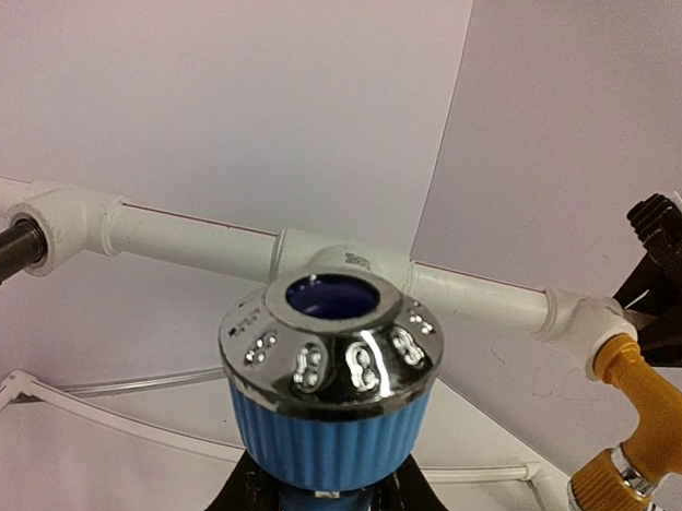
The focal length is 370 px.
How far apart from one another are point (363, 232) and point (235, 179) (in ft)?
0.988

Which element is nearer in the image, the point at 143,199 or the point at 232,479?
the point at 232,479

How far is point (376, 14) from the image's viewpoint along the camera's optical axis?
57.3 centimetres

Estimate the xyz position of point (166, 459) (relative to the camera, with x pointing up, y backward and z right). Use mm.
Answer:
(-285, -425, -239)

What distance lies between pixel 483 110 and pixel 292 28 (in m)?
0.441

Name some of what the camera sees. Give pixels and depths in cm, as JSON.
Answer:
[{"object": "ribbed blue faucet", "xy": [331, 428], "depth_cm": 5.2}]

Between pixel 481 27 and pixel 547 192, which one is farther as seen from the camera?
pixel 481 27

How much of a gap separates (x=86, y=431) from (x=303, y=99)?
2.017 ft

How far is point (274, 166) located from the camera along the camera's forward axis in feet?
1.913

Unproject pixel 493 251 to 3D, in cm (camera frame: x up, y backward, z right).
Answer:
(0.7, -72.1, 31.2)

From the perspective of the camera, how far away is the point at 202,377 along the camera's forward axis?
24.46 inches

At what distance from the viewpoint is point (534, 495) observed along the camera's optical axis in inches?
19.09

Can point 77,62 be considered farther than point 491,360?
No

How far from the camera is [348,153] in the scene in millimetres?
660

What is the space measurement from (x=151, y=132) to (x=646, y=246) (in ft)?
1.763

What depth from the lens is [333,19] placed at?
533 millimetres

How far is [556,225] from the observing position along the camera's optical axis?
24.09 inches

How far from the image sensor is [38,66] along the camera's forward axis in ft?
1.035
